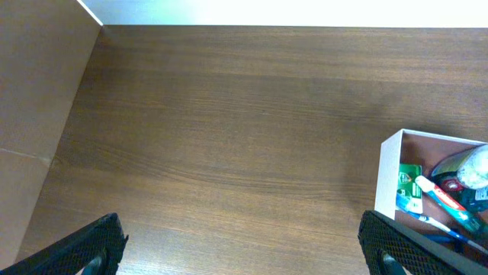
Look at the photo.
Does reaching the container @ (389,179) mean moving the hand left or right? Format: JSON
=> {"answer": "right"}
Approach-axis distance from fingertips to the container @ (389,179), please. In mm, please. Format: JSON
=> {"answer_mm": 283}
